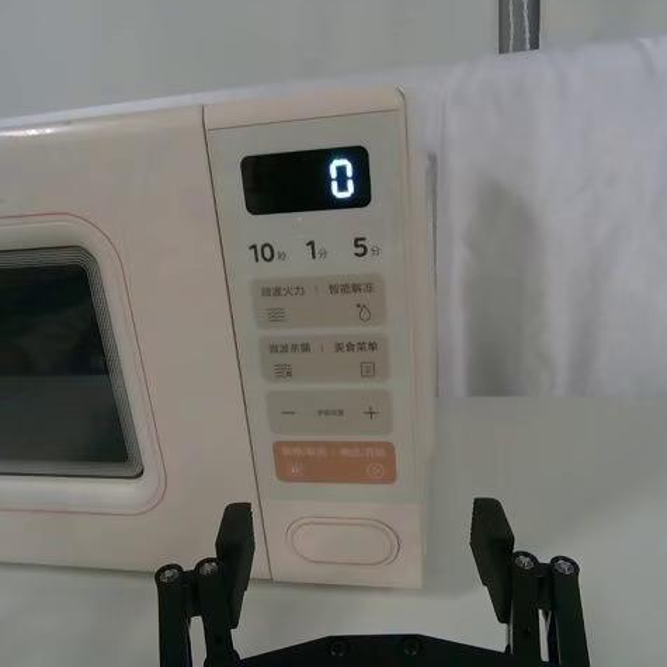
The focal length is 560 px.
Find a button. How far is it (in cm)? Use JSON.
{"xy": [343, 541], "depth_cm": 27.6}
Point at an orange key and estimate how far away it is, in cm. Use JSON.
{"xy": [337, 462], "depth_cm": 26.1}
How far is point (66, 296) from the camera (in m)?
0.262
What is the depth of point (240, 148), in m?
0.220
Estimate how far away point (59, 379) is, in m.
0.281
